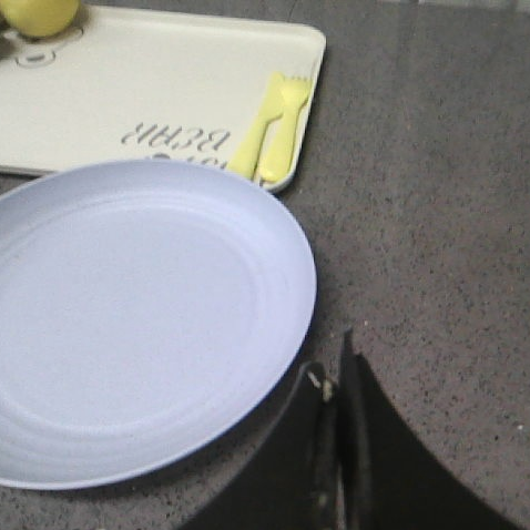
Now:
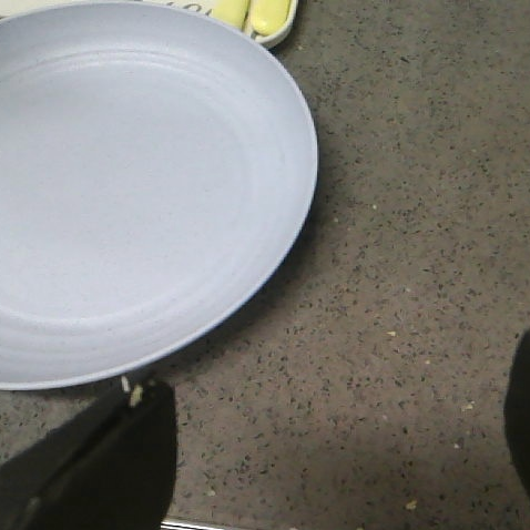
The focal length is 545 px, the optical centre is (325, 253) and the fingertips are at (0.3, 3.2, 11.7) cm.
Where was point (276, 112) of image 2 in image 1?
[280, 245]
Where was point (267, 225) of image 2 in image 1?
[272, 341]
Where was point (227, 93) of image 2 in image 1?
[238, 229]
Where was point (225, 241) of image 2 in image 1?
[235, 355]
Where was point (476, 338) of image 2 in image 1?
[460, 440]
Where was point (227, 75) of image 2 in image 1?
[238, 215]
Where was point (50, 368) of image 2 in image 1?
[76, 471]
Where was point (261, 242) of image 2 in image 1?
[267, 356]
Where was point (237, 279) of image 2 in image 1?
[245, 389]
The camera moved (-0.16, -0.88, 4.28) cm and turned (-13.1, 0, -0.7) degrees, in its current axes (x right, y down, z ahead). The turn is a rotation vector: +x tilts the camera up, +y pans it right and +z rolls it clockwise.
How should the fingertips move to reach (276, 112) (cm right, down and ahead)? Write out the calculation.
Match in image 1: (280, 245)
Lens distortion: small
Without the rotation = (280, 245) rotated by (13.1, 0, 0.7) degrees = (280, 117)
Disparity in y = 117 - 112 = 5 px, too small to triangulate
Depth by eye ≈ 29.2 cm
Right of the camera = (x - centre x) · depth / focal length = (276 - 325) · 29.2 / 545 = -2.6 cm
Down from the camera = (y - centre y) · depth / focal length = (112 - 253) · 29.2 / 545 = -7.6 cm
From the fingertips = (right, down, depth) - fingertips = (-2.6, -7.6, 29.2) - (0.3, 3.2, 11.7) = (-2.9, -10.8, 17.5) cm
Between the fingers? no
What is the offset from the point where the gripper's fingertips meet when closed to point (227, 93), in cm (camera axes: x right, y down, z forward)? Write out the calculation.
Match in image 1: (238, 229)
Lens distortion: small
Without the rotation = (238, 229) rotated by (13.1, 0, 0.7) degrees = (236, 99)
Disparity in x = 236 - 227 = 9 px, too small to triangulate
Depth by eye ≈ 31.0 cm
Right of the camera = (x - centre x) · depth / focal length = (227 - 325) · 31.0 / 545 = -5.6 cm
Down from the camera = (y - centre y) · depth / focal length = (93 - 253) · 31.0 / 545 = -9.1 cm
From the fingertips = (right, down, depth) - fingertips = (-5.6, -9.1, 31.0) - (0.3, 3.2, 11.7) = (-5.9, -12.3, 19.3) cm
Between the fingers? no
